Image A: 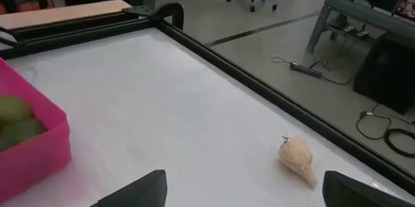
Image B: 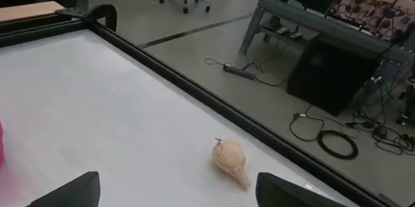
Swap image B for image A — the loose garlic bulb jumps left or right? right
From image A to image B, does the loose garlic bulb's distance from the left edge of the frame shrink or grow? shrink
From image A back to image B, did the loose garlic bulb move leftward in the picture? yes
